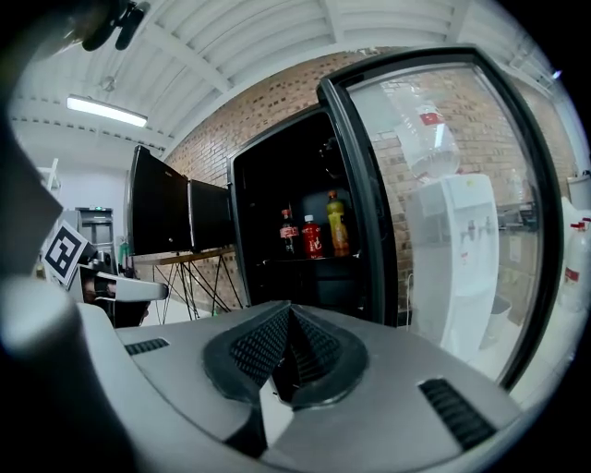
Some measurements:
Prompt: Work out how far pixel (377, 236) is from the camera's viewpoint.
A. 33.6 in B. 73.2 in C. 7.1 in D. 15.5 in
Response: C. 7.1 in

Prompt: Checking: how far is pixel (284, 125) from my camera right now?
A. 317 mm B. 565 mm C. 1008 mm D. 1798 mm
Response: A. 317 mm

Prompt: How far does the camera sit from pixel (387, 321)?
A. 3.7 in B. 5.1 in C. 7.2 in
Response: C. 7.2 in

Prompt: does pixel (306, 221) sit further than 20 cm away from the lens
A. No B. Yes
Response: B. Yes

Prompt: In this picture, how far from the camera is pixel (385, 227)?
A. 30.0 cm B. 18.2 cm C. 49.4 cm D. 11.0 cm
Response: B. 18.2 cm

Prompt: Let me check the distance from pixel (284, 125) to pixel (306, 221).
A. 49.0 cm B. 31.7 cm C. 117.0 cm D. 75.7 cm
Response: B. 31.7 cm

